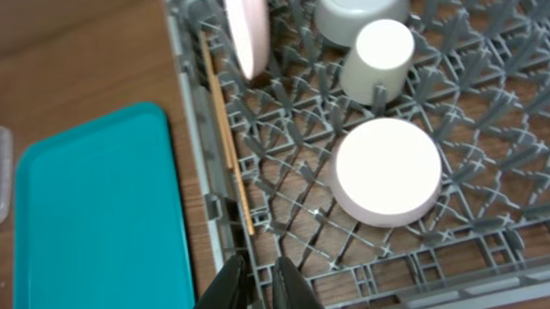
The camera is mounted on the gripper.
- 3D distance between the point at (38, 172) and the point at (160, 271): 31 centimetres.
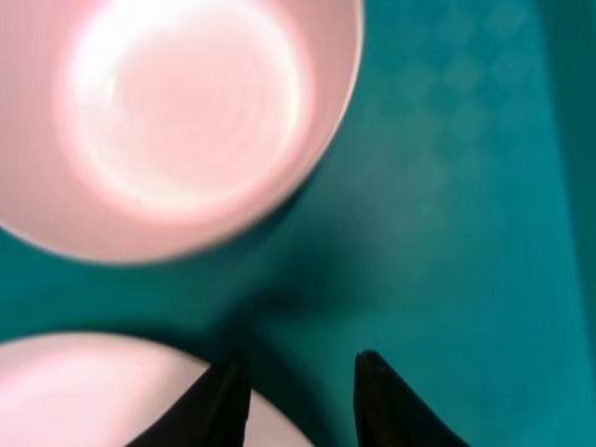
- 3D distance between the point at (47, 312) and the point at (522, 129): 18 centimetres.
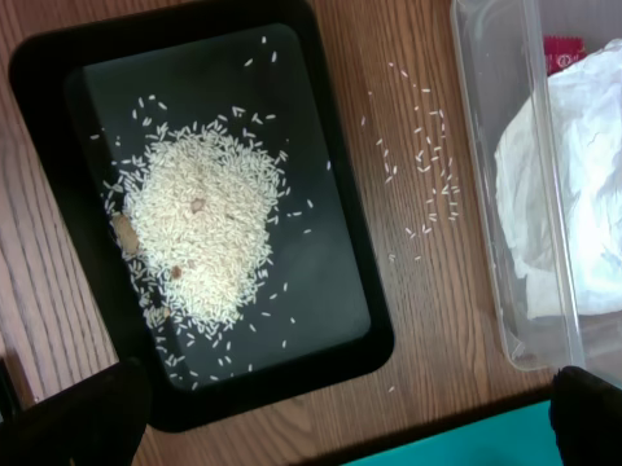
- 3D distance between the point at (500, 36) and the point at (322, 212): 19 centimetres.
